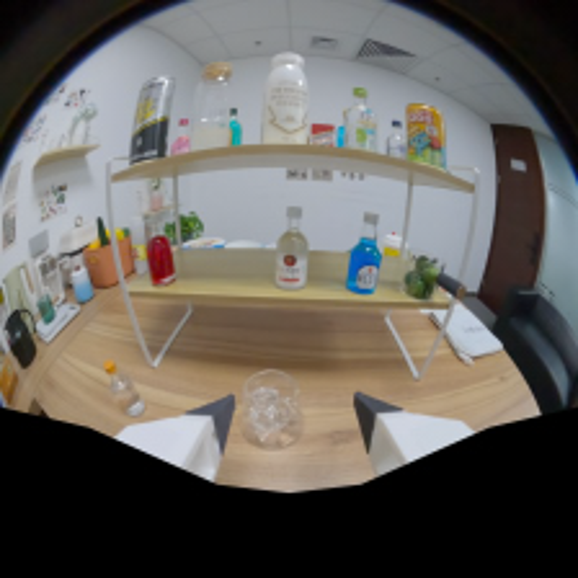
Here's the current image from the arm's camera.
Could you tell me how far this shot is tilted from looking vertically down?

63 deg

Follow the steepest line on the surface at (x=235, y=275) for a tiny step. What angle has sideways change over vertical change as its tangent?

89 deg

